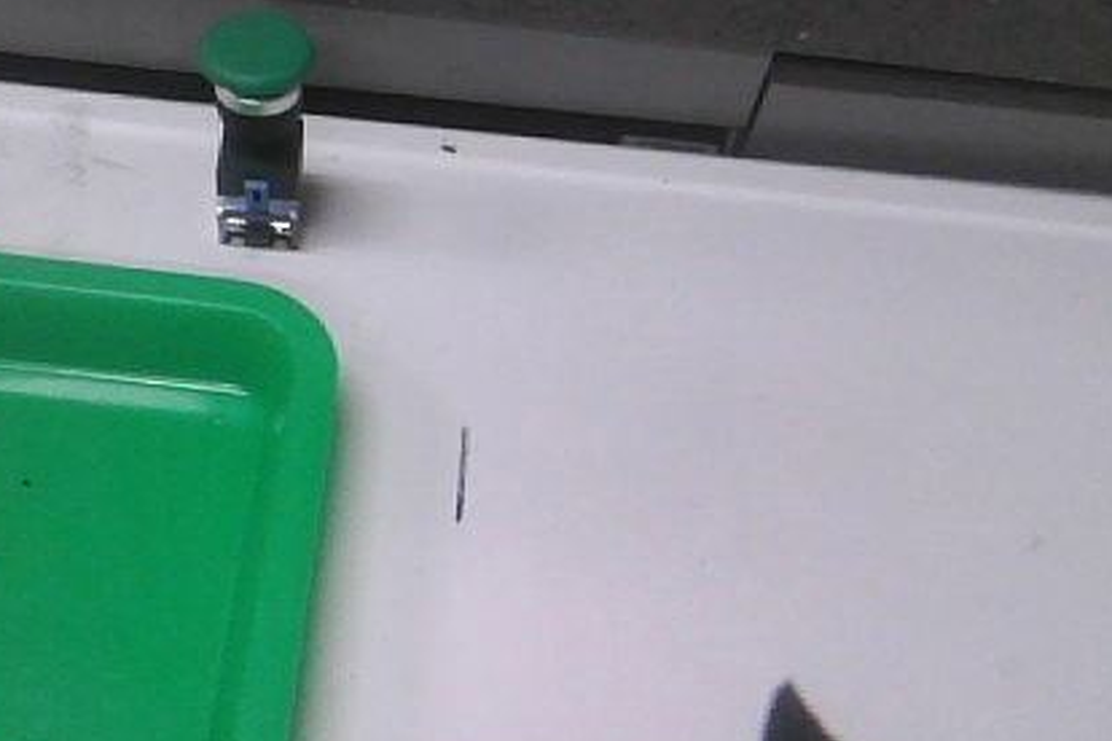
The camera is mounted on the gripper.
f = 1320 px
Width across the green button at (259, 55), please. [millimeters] 37
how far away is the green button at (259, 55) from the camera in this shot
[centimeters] 43.3
